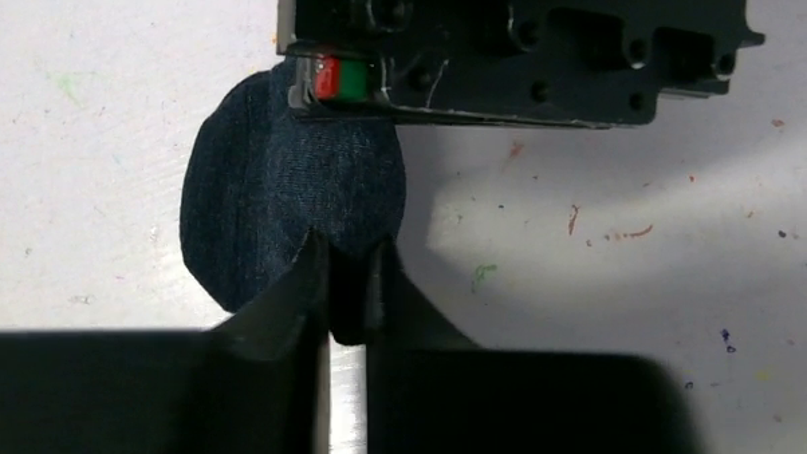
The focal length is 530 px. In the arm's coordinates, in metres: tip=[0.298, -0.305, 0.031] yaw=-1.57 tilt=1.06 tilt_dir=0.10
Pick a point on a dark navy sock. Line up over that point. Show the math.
Dark navy sock: at (275, 192)
Going straight down, the gripper lands at: (374, 245)
Error right in the picture ≈ -0.024 m
Error up in the picture ≈ 0.015 m
Picture right, in the arm's axes = (cos(yaw), sin(yaw)) = (cos(-1.57), sin(-1.57)) = (0.001, -1.000)
Picture up, in the arm's axes = (-sin(yaw), cos(yaw)) = (1.000, 0.001)
Move = error right * picture right + error up * picture up = -0.024 * (0.001, -1.000) + 0.015 * (1.000, 0.001) = (0.015, 0.024) m
Target = tip + move = (0.298, -0.305) + (0.015, 0.024) = (0.313, -0.281) m
Length of the move = sqrt(0.015^2 + 0.024^2) = 0.028 m
Already lined up (within 0.02 m)? 0.028 >= 0.02, so no
